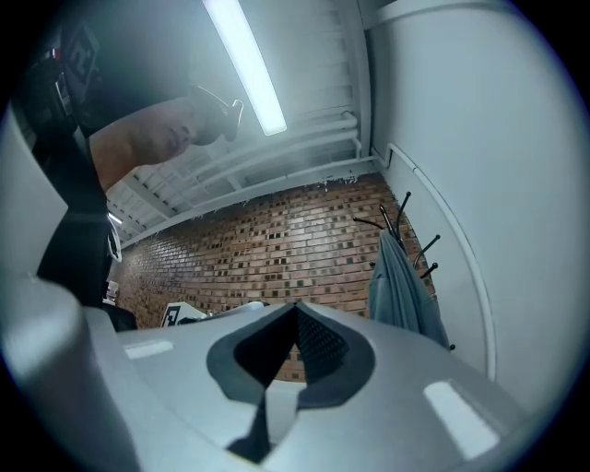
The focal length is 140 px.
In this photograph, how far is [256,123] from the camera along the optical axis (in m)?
1.213

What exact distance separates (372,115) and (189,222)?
2665 millimetres

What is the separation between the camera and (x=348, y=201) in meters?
1.180

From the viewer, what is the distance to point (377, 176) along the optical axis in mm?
1242

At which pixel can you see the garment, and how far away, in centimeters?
(399, 285), 30.8 centimeters

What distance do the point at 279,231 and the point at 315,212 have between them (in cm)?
36.2

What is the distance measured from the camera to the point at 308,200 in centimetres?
131.0

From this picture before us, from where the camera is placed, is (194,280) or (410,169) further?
(194,280)

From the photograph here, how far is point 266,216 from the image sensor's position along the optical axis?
1.360 m

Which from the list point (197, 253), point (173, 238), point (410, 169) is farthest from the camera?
point (173, 238)

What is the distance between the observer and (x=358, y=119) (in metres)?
1.076

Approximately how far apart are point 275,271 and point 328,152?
4.917 ft

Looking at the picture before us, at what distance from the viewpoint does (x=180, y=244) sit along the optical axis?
1.599 meters

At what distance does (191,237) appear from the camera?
1588 mm

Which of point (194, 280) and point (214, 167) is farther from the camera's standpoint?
point (214, 167)

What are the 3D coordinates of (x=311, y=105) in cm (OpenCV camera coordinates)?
(14.4, -128.1, 108.2)

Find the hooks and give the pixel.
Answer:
(397, 217)

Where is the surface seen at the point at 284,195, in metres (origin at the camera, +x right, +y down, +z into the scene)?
(-0.130, -0.411, 1.441)

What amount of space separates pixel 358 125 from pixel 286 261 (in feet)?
4.885
